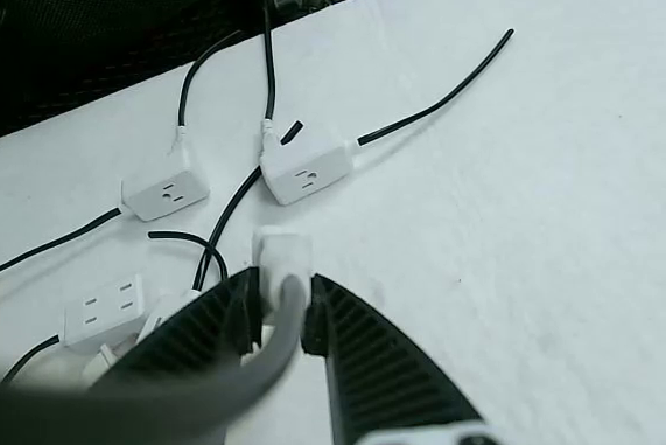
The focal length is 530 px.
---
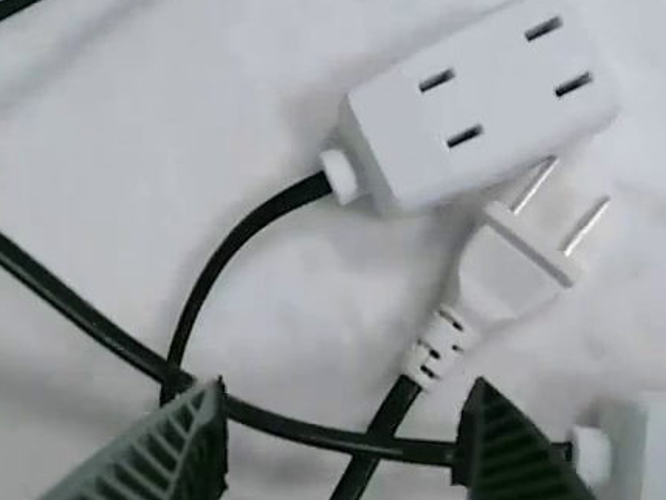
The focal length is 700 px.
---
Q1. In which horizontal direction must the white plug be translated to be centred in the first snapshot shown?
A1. right

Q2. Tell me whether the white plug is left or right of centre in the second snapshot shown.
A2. right

